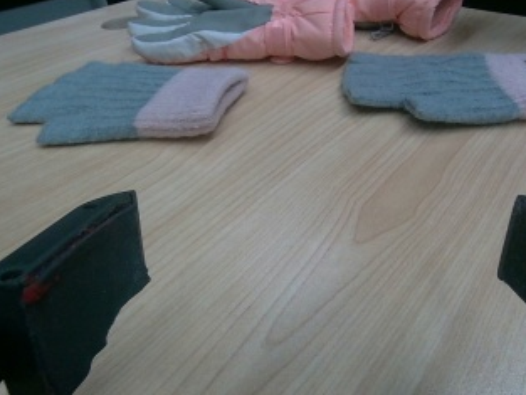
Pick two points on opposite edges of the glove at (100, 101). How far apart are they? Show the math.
Actual size ≈ 16.0 cm
Opposite edges: (16, 107), (241, 93)
Apparent size = sqrt((241 - 16)^2 + (107 - 93)^2) = 225 px
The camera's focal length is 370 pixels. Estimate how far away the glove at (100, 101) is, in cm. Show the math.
Distance = focal length * actual size / apparent size = 370 * 16.0 / 225 = 26.3 cm
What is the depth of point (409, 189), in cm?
18.8
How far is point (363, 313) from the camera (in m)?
0.14
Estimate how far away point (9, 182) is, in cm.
20.5
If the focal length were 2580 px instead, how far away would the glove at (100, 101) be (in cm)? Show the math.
Distance = focal length * actual size / apparent size = 2580 * 16.0 / 225 = 183.5 cm
